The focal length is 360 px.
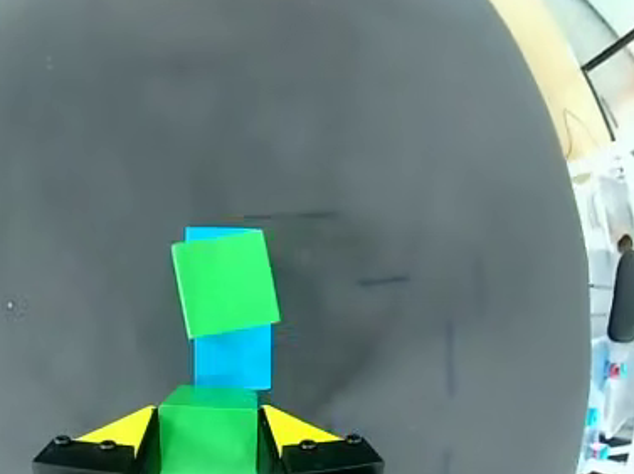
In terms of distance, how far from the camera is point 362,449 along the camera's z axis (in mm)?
69

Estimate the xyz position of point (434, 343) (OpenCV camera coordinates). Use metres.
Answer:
(0.071, 0.058, 0.194)

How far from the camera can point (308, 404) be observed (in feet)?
0.533

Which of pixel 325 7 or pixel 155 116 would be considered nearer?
pixel 155 116

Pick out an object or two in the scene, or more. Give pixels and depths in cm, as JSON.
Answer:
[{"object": "green cube", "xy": [207, 461], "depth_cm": 8.9}]

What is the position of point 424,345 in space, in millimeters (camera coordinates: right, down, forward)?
(64, 59, 191)

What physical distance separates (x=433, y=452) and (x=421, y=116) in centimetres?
21.2

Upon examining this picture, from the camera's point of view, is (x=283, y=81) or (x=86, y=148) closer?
(x=86, y=148)

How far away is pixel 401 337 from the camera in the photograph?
0.187 m

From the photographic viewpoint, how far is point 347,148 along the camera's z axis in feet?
0.658

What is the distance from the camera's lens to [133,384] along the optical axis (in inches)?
5.37

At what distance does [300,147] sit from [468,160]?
0.411 feet

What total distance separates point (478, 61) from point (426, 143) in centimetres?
14.0

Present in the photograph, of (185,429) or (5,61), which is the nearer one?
(185,429)

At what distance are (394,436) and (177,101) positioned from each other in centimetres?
22.0

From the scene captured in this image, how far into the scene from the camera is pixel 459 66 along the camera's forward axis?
261mm

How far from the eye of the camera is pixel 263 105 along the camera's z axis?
190 millimetres

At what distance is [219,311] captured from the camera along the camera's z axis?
0.102m
